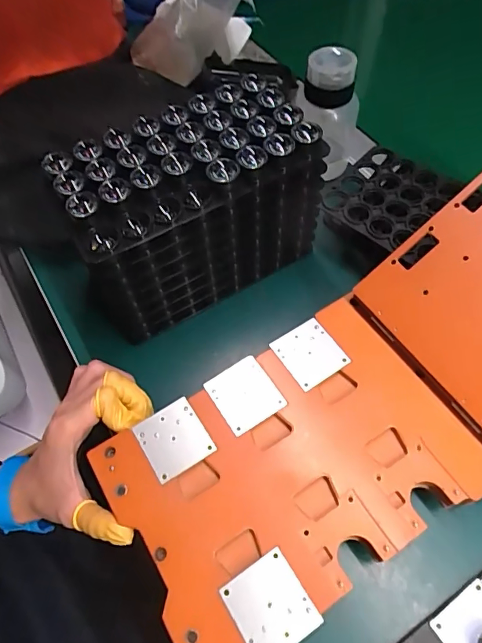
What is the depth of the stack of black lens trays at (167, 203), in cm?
37.4
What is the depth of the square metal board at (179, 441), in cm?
32.2
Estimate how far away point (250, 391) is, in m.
0.335
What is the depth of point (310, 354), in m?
0.347
